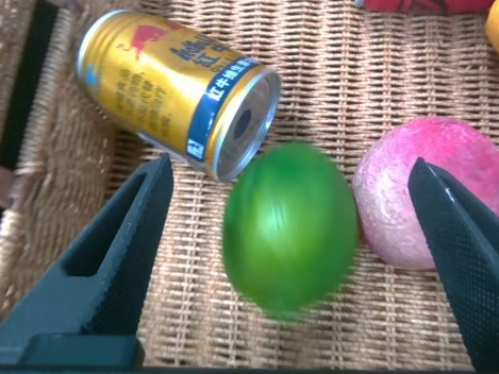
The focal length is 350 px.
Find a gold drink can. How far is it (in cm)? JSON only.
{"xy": [180, 95], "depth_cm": 16.1}
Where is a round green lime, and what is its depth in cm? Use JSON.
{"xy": [289, 241], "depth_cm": 13.6}
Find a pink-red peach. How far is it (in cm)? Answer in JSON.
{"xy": [391, 202], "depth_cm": 14.4}
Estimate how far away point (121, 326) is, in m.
0.087
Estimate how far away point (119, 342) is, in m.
0.067
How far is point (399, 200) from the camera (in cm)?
14.2
